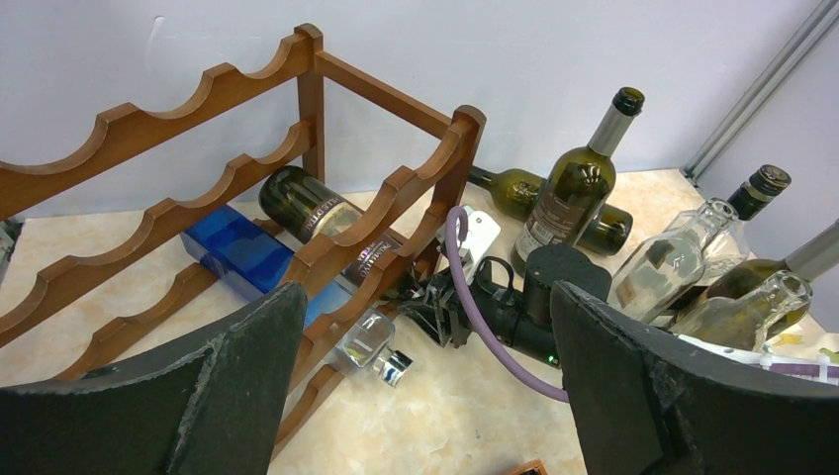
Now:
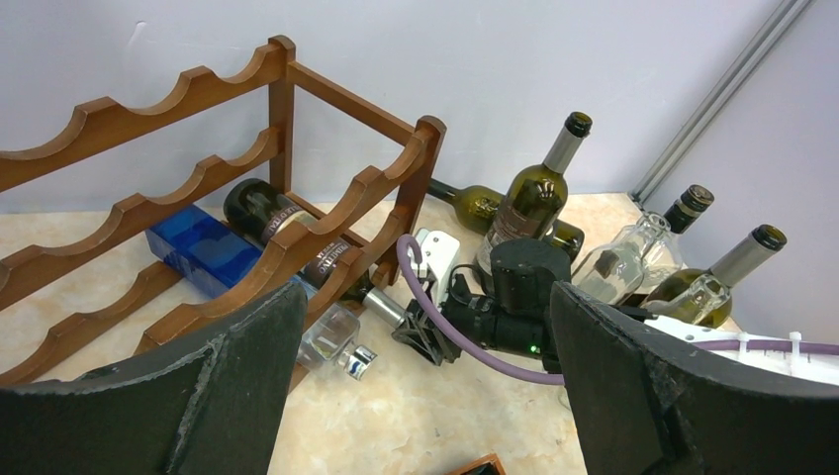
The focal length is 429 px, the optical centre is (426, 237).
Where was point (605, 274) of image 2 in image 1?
[657, 264]
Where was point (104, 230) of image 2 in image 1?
[137, 236]
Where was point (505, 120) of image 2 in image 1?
[544, 97]
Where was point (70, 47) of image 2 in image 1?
[94, 50]
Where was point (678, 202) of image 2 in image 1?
[746, 185]
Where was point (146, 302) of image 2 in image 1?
[184, 304]
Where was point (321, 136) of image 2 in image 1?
[350, 125]
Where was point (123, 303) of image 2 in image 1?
[161, 306]
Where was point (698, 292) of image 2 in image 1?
[772, 290]
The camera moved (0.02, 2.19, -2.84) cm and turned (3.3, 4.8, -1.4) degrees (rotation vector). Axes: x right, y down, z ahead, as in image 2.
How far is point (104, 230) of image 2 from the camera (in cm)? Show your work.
Match in image 1: (137, 236)
Lens distortion: small
With the camera's turn undone = (137, 236) rotated by (-3.3, -4.8, 1.4) degrees = (81, 253)
Disparity in x = 81 - 104 = -23 px
Pixels from centre = 81 - 426 = -345 px
Depth = (focal length * move right - pixels from centre * move ahead) / disparity = (429 * 0.02 - (-345) * (-2.84)) / (-23) = (8.58 - 979.8) / (-23) = -971.22 / (-23) = 42.2 cm
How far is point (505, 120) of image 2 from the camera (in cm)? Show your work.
Match in image 1: (544, 97)
Lens distortion: small
With the camera's turn undone = (544, 97) rotated by (-3.3, -4.8, 1.4) degrees = (507, 129)
Disparity in y = 129 - 120 = 9 px, too small to triangulate
Depth by eye ~ 71.9 cm
